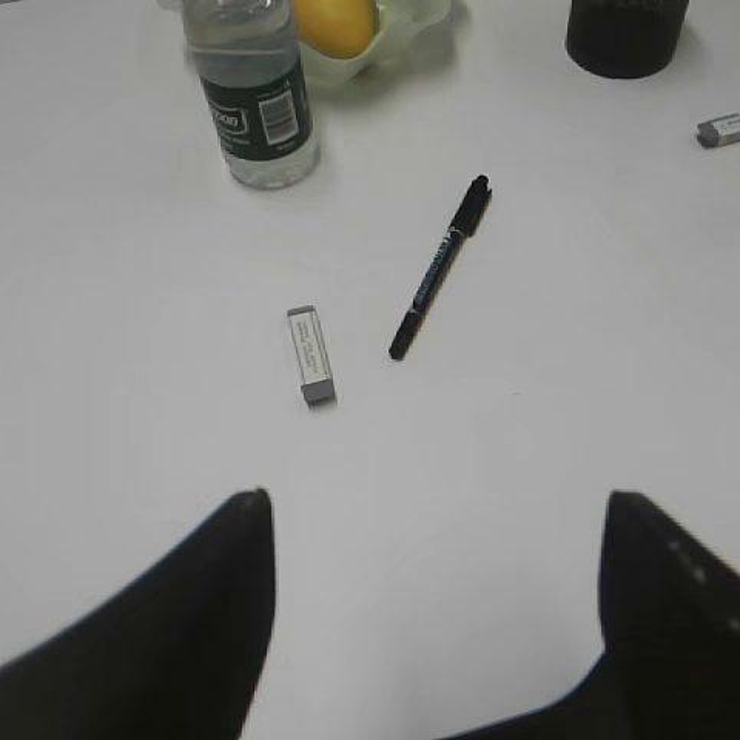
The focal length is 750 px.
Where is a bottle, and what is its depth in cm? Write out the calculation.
Position in the image: (244, 50)
Opposite edges: (207, 98), (302, 80)
Size in pixels = sqrt((302 - 207)^2 + (98 - 80)^2) = 97 px
Physical size: about 5.2 cm
Depth = focal length * physical size / size in pixels = 750 * 5.2 / 97 = 40.2 cm
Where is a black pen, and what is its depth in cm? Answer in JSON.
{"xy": [467, 216], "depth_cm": 43.2}
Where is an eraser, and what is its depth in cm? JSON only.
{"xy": [302, 319], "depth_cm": 39.3}
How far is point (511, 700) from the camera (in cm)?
29.5
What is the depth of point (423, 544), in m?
0.331
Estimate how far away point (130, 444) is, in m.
0.362
